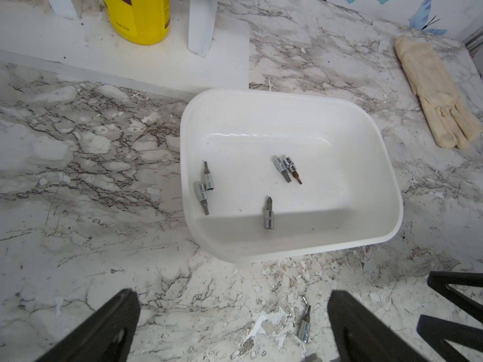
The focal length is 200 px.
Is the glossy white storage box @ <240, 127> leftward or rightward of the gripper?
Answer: That's right.
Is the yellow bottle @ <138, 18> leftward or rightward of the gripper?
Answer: That's left.
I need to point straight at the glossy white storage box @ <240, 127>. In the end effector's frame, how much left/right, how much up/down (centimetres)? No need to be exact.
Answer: It's 1 cm right and 3 cm up.
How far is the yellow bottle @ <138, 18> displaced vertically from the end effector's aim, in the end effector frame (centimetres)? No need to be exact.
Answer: That's 14 cm up, gripper frame.
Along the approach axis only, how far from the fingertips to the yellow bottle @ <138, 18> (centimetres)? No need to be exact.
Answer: The yellow bottle @ <138, 18>: 22 cm.
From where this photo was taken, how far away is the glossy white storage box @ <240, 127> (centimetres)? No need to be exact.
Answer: Approximately 26 cm.
